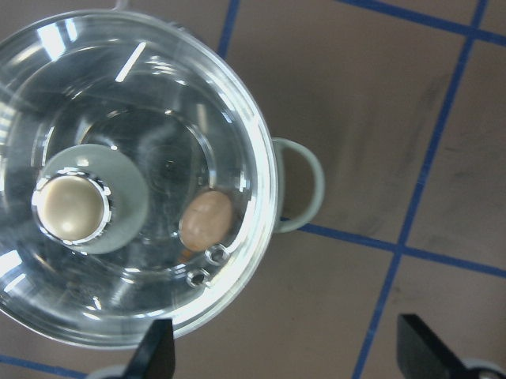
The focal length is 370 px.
With respect to the gripper tips, the lateral displacement of the tan egg seen at (206, 220) is 2 inches to the left.
Measured at the fingertips, my distance to the lid seen at (139, 185) is 5 inches.
In the gripper's forward direction, the gap from the tips to the tan egg seen at (206, 220) measures 6 inches.
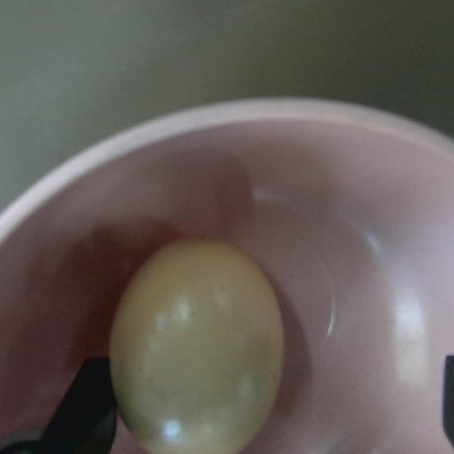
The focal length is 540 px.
Measured at the fingertips, my distance to the egg seen at (196, 346) is 2 inches.
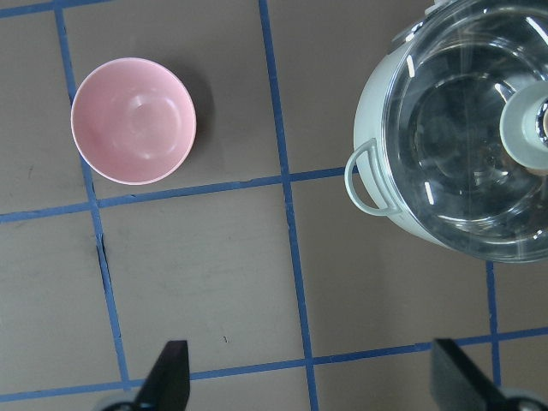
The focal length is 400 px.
Measured at the fingertips, my distance to the lid seen at (468, 87) is 15 inches.
